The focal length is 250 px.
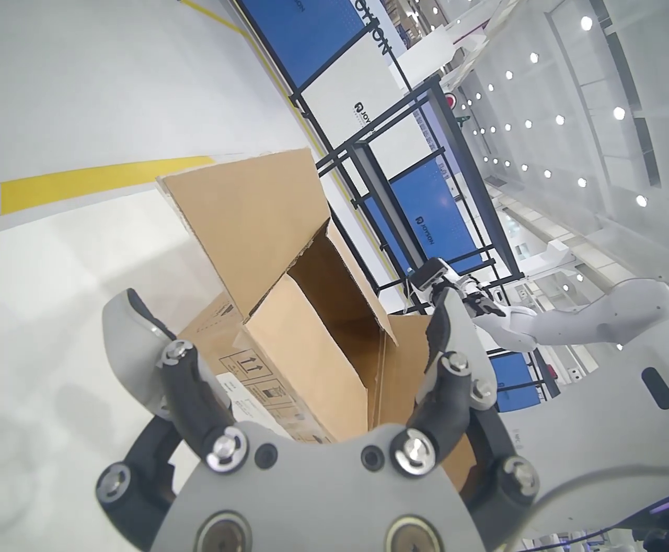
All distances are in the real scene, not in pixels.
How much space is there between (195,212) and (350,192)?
3234 millimetres

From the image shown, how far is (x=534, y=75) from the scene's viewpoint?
3.694m

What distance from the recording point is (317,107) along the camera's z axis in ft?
9.318

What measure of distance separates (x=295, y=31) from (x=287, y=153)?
11.049 feet

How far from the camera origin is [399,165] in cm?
276.2

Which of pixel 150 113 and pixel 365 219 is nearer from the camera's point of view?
pixel 150 113

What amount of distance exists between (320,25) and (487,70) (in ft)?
13.314

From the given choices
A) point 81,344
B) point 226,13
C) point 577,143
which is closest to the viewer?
point 81,344

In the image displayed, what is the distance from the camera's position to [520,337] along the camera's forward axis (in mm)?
635

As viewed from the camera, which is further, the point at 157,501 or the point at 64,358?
the point at 64,358

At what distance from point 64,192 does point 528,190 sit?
7002 mm

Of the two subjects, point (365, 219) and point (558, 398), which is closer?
point (558, 398)

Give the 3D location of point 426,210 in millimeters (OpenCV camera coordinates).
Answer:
(1239, -810, 2892)

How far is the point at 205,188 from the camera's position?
187 mm

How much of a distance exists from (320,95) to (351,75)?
0.401 m

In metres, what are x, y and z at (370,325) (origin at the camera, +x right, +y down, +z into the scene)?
(0.099, 0.089, 0.489)

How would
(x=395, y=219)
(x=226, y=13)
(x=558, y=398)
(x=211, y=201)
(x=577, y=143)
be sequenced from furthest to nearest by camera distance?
(x=577, y=143), (x=226, y=13), (x=395, y=219), (x=558, y=398), (x=211, y=201)

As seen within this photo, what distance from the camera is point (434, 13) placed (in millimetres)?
3683

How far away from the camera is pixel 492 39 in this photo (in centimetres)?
369.6

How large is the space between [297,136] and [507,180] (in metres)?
5.260

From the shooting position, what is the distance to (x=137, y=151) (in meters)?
1.085

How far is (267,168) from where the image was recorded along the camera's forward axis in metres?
0.271

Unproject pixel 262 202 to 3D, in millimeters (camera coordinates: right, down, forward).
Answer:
(-58, -79, 250)
